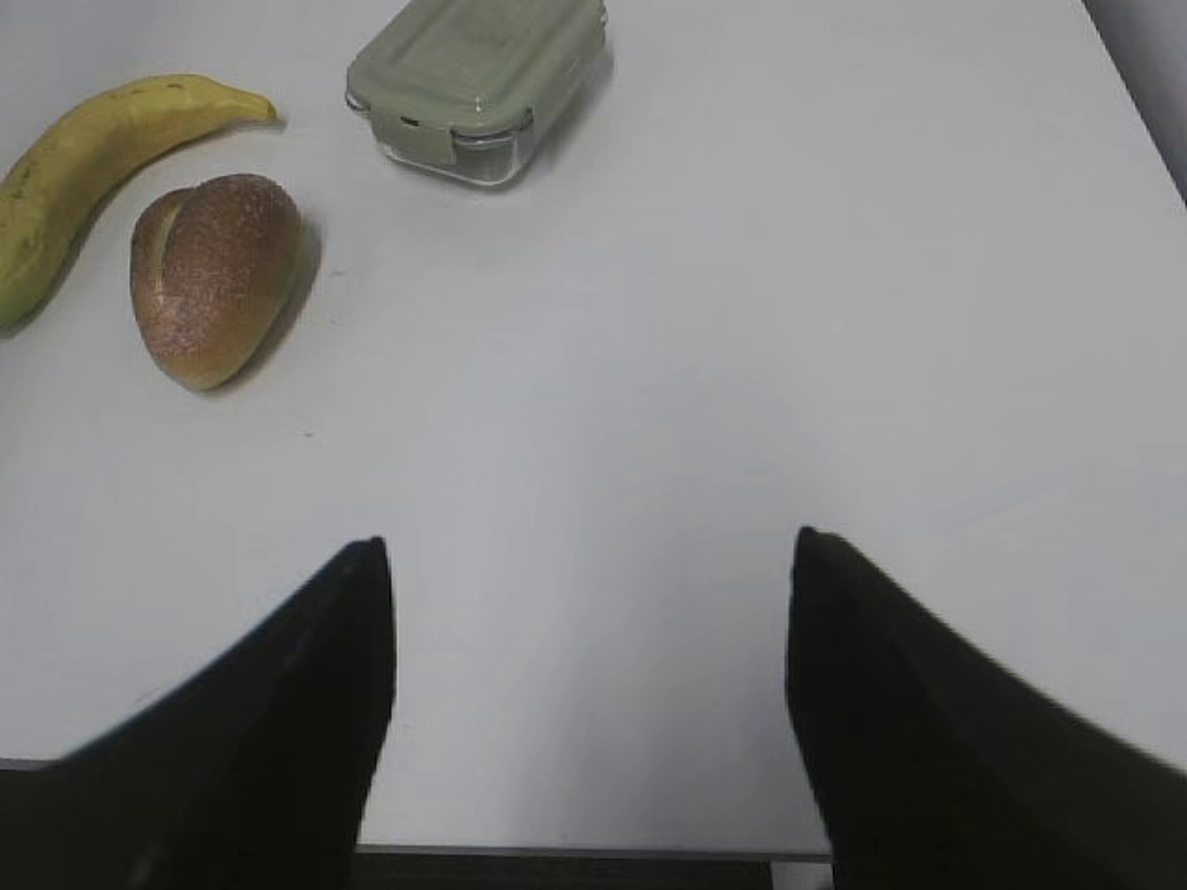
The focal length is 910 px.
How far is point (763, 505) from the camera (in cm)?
37.5
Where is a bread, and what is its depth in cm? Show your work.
Pixel: (214, 275)
Opposite edges: (218, 178), (218, 386)
Size in the image = 386 − 178 = 208 px
Actual size ≈ 9.5 cm
Distance = focal length × actual size / size in the image = 910 × 9.5 / 208 = 41.6 cm
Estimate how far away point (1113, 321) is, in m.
0.424
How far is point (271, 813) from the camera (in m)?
0.078
